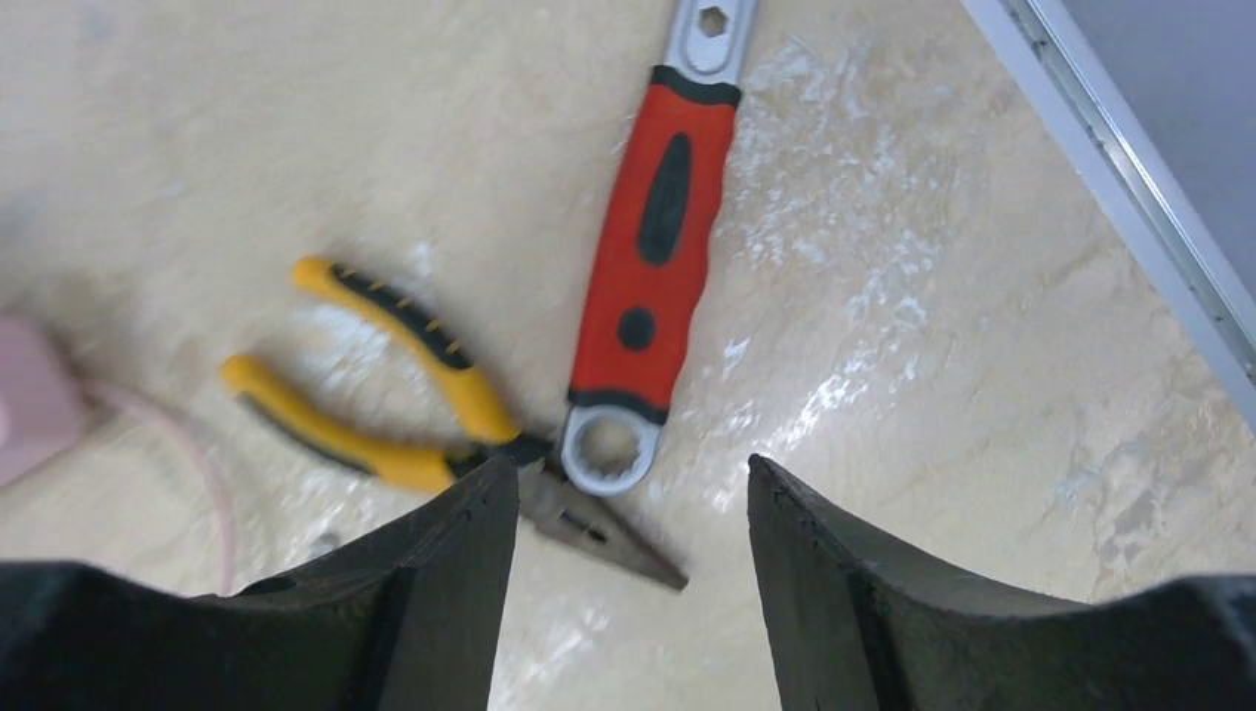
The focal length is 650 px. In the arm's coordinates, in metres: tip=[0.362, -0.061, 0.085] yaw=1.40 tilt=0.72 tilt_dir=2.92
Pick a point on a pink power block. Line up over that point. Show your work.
Pink power block: at (40, 403)
Where the gripper would land: (624, 427)
Error right in the picture ≈ -0.167 m
Error up in the picture ≈ 0.012 m
Picture right, in the arm's axes = (cos(yaw), sin(yaw)) = (cos(1.40), sin(1.40)) = (0.170, 0.985)
Picture up, in the arm's axes = (-sin(yaw), cos(yaw)) = (-0.985, 0.170)
Move = error right × picture right + error up × picture up = -0.167 × (0.170, 0.985) + 0.012 × (-0.985, 0.170) = (-0.040, -0.162) m
Goal = tip + move = (0.362, -0.061) + (-0.040, -0.162) = (0.322, -0.223) m
Length of the move = √((-0.040)² + (-0.162)²) = 0.167 m
Already lined up (within 0.02 m)? 0.167 ≥ 0.02, so no
